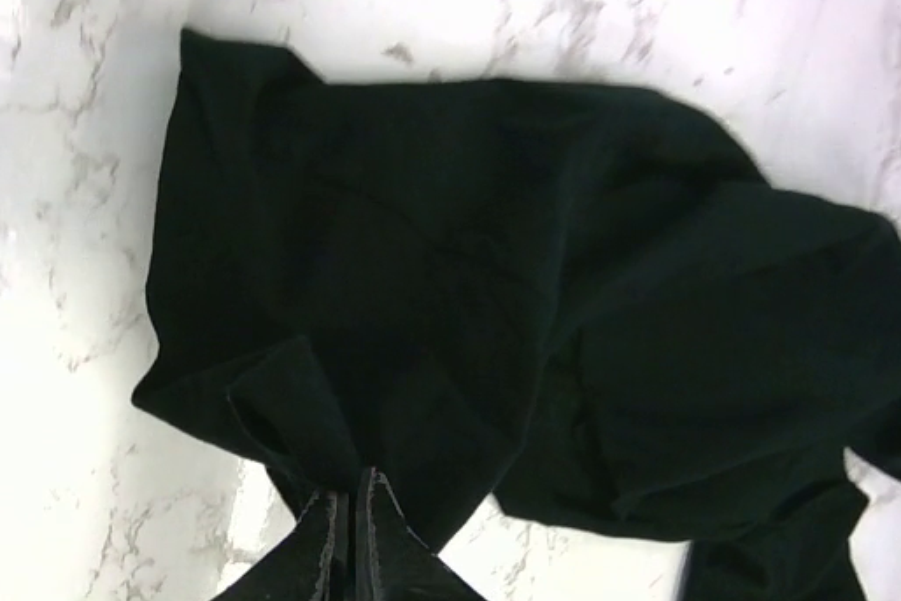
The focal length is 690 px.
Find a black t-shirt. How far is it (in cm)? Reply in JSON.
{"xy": [491, 311], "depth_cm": 31.1}
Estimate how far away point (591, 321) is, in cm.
35.3
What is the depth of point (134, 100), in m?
0.26
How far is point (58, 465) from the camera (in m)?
0.28
